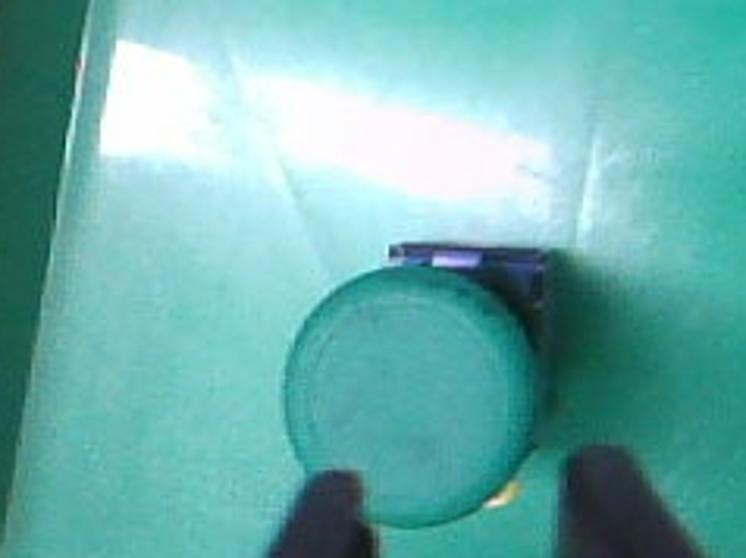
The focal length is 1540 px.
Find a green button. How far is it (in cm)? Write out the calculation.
Location: (412, 384)
Opposite edges: (314, 314), (511, 470)
Apparent size = sqrt((511 - 314)^2 + (470 - 314)^2) = 251 px
True size: about 3.6 cm
Depth = focal length * true size / apparent size = 1540 * 3.6 / 251 = 22.1 cm
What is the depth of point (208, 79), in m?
0.30
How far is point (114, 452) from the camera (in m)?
0.30
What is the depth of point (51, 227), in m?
0.31
